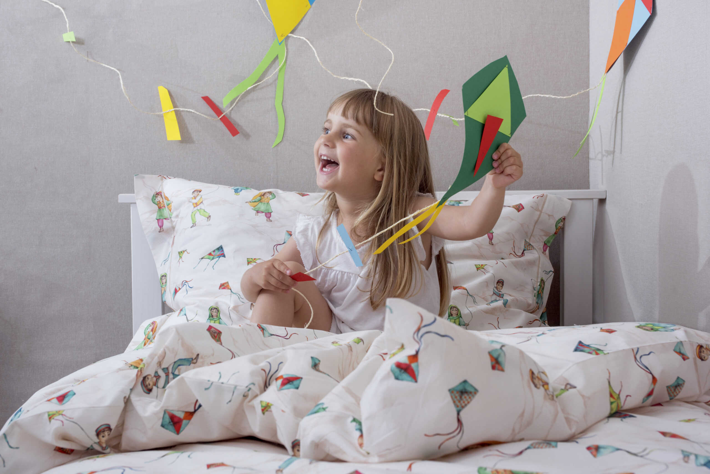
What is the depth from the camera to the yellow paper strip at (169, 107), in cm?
139.2
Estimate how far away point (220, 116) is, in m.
1.39
